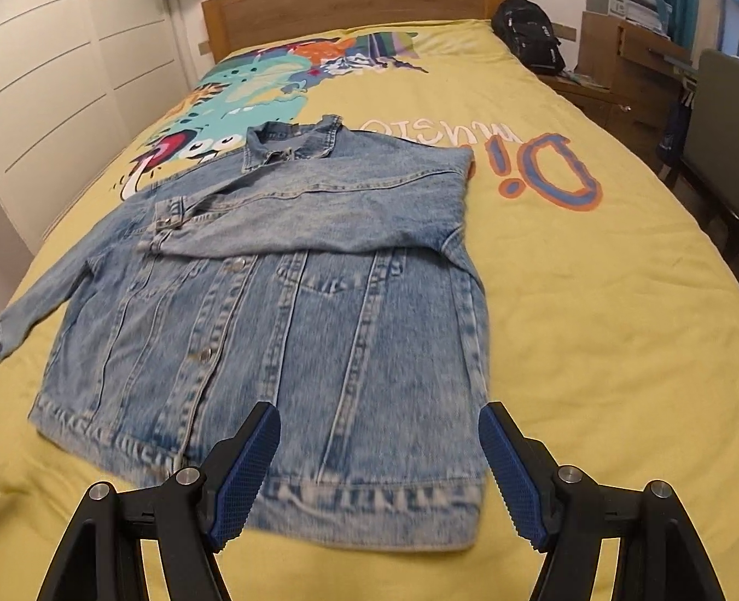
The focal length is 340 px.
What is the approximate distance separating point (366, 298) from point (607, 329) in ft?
0.709

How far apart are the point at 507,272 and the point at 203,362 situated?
0.933ft

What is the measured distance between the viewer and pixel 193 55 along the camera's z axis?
4.555 ft

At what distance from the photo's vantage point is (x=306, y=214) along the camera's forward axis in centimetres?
36.3

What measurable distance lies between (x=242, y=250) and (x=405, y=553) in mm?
317

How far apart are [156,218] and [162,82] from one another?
164.6 cm

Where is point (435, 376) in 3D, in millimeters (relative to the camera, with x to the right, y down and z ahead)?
(48, 55, 237)

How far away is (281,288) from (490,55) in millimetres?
1284

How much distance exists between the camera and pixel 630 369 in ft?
0.700

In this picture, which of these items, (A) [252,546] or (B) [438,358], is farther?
(B) [438,358]

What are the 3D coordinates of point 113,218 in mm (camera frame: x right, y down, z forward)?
(-453, -150, 455)

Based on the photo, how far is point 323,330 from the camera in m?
0.270

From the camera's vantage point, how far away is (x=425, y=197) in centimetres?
34.9

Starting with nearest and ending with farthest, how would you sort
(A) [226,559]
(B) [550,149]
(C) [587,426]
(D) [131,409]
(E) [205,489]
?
1. (E) [205,489]
2. (A) [226,559]
3. (C) [587,426]
4. (D) [131,409]
5. (B) [550,149]

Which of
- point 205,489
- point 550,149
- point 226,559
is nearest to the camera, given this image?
point 205,489

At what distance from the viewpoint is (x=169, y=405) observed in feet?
0.781

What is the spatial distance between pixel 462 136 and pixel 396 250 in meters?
0.307

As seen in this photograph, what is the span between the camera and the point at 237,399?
0.236 m

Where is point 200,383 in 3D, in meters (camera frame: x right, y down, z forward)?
(-0.141, 0.067, 0.248)

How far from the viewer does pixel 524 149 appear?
1.475 ft

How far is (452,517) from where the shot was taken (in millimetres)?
157

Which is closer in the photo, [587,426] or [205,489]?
[205,489]
